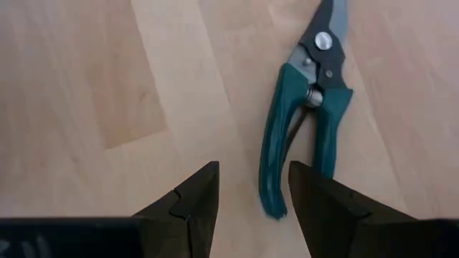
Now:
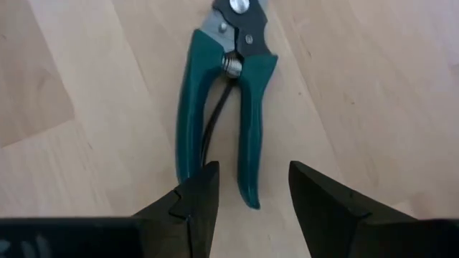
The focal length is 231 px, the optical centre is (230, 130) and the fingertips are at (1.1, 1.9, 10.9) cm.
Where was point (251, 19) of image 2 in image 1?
[331, 56]
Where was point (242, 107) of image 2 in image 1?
[317, 134]
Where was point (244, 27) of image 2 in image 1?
[324, 63]
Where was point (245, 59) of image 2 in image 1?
[325, 90]
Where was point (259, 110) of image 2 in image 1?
[335, 138]
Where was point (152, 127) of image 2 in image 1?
[233, 147]
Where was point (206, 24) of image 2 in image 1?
[292, 59]
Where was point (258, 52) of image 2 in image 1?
[336, 85]
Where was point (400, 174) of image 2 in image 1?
out of view
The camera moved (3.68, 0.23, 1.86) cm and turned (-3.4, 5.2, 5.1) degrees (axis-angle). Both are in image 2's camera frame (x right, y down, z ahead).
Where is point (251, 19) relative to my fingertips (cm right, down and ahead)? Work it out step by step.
Same point in image 1: (331, 56)
Lens distortion: small
Corrected for the turn = (331, 56) rotated by (3.4, -5.2, -5.1) degrees = (301, 36)
Shift in x = 301 − 251 = 50 px
Pixels from centre = 301 − 230 = 71 px
Depth = (focal length × move right − pixels from centre × move ahead) ÷ shift = (231 × 3.68 − 71 × 1.86) ÷ 50 = (850.08 − 132.06) ÷ 50 = 718.02 ÷ 50 = 14.4 cm
Right of the camera = (x − centre x) × depth ÷ focal length = (251 − 230) × 14.4 ÷ 231 = 1.3 cm
Down from the camera = (y − centre y) × depth ÷ focal length = (19 − 130) × 14.4 ÷ 231 = -6.9 cm
Offset = (right, down, depth) − fingertips = (1.3, -6.9, 14.4) − (1.1, 1.9, 10.9) = (0.2, -8.8, 3.5) cm
Is that point where the fingertips would close? no
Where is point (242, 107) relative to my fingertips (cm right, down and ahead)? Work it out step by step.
Same point in image 1: (317, 134)
Lens distortion: small
Corrected for the turn = (317, 134) rotated by (3.4, -5.2, -5.1) degrees = (293, 114)
Shift in x = 293 − 242 = 51 px
Pixels from centre = 293 − 230 = 63 px
Depth = (focal length × move right − pixels from centre × move ahead) ÷ shift = (231 × 3.68 − 63 × 1.86) ÷ 51 = (850.08 − 117.18) ÷ 51 = 732.9 ÷ 51 = 14.4 cm
Right of the camera = (x − centre x) × depth ÷ focal length = (242 − 230) × 14.4 ÷ 231 = 0.7 cm
Down from the camera = (y − centre y) × depth ÷ focal length = (107 − 130) × 14.4 ÷ 231 = -1.4 cm
Offset = (right, down, depth) − fingertips = (0.7, -1.4, 14.4) − (1.1, 1.9, 10.9) = (-0.4, -3.3, 3.5) cm
Is that point where the fingertips would close? no
